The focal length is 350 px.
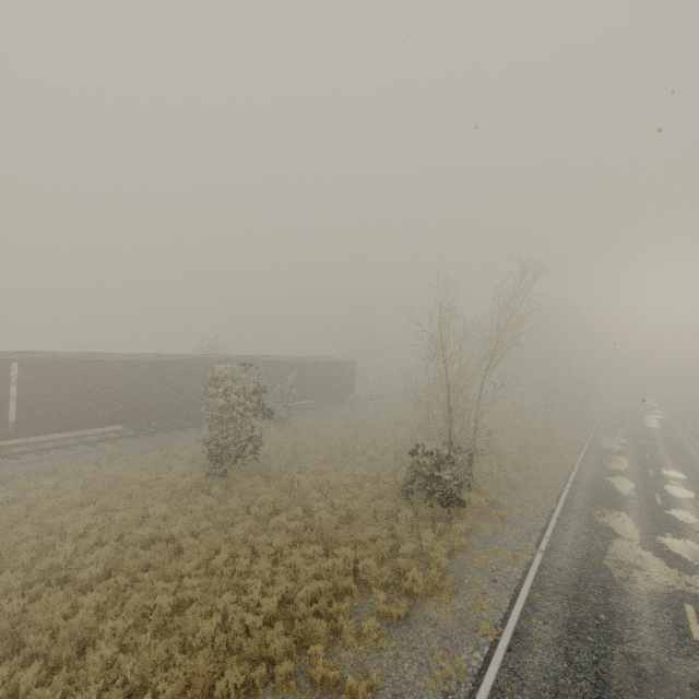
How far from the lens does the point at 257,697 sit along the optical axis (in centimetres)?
671

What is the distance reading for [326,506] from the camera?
45.3 feet

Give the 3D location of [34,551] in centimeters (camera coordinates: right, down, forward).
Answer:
(-940, 601, 1043)

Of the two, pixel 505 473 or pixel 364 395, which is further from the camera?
pixel 364 395

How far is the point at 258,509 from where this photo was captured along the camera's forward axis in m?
13.8

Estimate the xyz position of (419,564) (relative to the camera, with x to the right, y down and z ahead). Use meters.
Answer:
(2.25, 6.86, 11.16)

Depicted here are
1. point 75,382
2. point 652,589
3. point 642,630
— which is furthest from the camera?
point 75,382

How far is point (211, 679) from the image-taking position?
6805 mm

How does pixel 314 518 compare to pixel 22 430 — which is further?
pixel 22 430

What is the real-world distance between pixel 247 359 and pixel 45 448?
40.1ft

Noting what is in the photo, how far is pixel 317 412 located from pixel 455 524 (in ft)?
69.5

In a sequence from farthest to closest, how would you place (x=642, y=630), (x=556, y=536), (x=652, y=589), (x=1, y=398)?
1. (x=1, y=398)
2. (x=556, y=536)
3. (x=652, y=589)
4. (x=642, y=630)

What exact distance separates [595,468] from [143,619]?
24.1 metres

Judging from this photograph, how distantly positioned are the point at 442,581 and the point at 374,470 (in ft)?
28.7

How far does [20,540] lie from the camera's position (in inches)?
429

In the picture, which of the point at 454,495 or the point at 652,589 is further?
the point at 454,495

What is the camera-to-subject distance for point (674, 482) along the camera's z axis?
774 inches

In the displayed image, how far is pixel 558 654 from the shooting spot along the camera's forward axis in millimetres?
7789

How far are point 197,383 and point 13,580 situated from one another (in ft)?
47.7

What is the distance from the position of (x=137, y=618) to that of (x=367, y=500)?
9.18m
